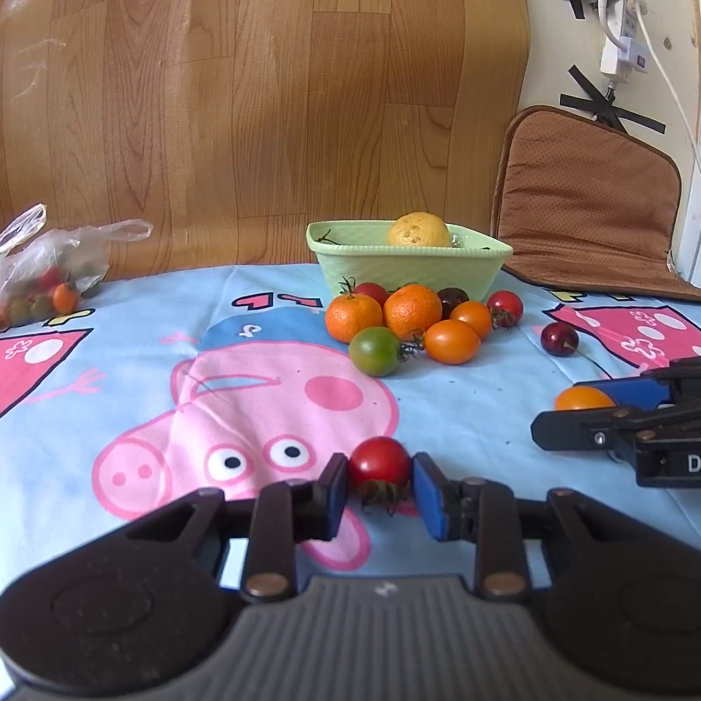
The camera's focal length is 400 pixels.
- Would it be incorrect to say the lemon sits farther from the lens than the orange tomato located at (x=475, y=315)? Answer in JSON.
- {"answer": "no"}
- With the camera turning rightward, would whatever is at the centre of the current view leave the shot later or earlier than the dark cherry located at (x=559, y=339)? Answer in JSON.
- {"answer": "earlier"}
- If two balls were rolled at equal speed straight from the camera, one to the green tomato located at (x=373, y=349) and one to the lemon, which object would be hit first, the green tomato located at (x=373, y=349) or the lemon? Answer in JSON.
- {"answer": "the green tomato"}
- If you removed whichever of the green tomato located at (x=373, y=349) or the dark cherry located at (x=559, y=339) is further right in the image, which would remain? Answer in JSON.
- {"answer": "the green tomato"}
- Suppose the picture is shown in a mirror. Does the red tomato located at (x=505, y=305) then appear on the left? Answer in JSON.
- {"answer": "yes"}
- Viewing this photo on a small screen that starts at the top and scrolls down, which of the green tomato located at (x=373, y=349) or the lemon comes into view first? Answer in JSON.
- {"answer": "the lemon"}
